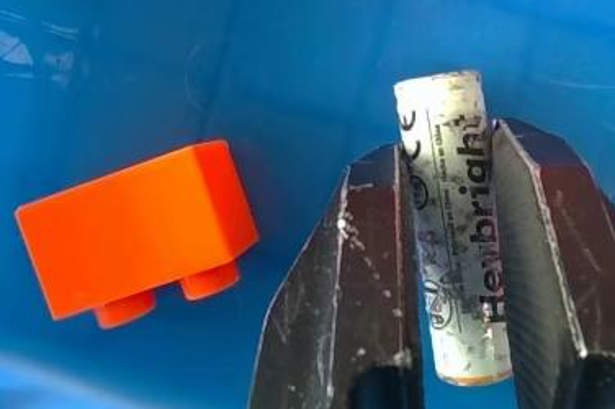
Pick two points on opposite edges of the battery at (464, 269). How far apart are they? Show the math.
True span ≈ 4.9 cm
Edges: (437, 76), (481, 384)
Span in the image = √((481 − 437)² + (384 − 76)²) = 311 px
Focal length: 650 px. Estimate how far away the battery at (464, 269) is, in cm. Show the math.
Depth = focal length × true span / span in the image = 650 × 4.9 / 311 = 10.2 cm
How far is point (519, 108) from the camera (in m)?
0.109
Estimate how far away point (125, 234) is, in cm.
10.0
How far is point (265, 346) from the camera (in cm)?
6.4
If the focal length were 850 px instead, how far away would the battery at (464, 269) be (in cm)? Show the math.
Depth = focal length × true span / span in the image = 850 × 4.9 / 311 = 13.4 cm
